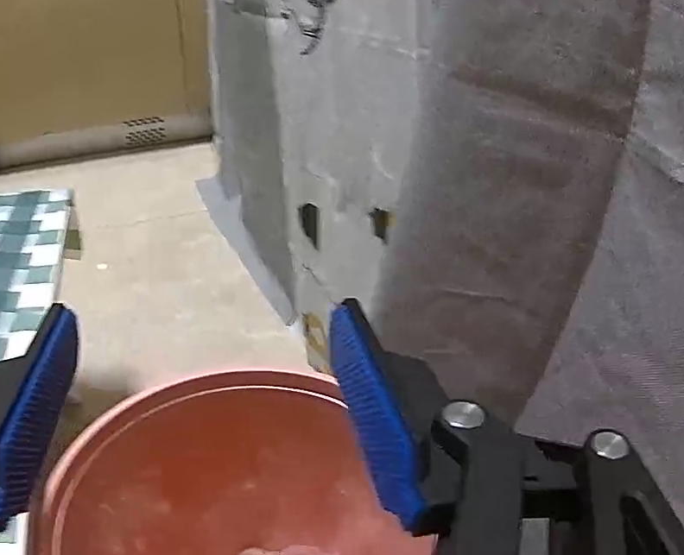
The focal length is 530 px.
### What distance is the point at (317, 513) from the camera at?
around 45.2 cm

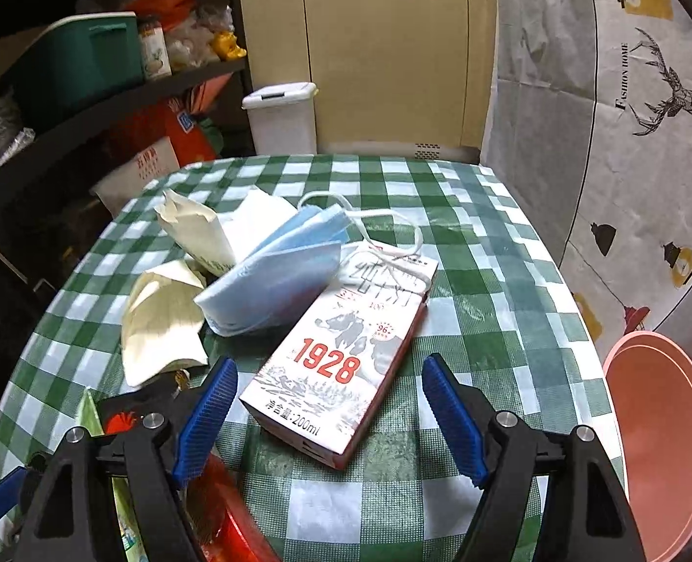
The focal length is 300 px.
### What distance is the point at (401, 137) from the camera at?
around 103.5 cm

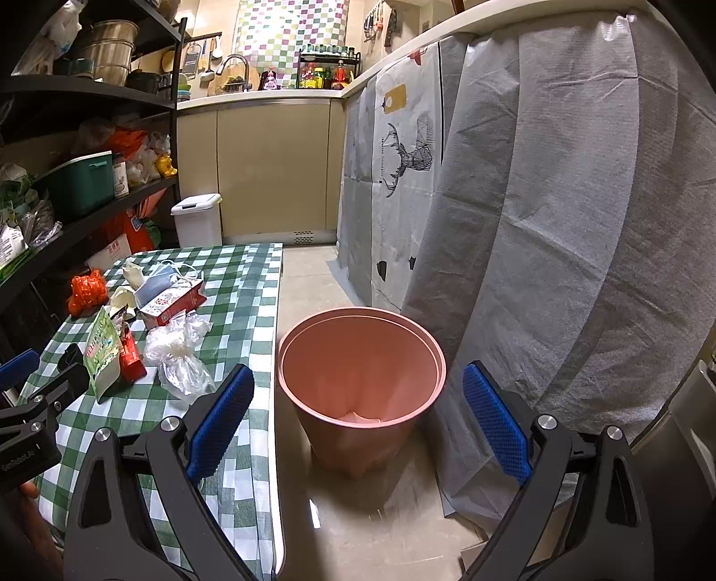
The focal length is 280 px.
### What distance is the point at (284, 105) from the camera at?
around 104.2 cm

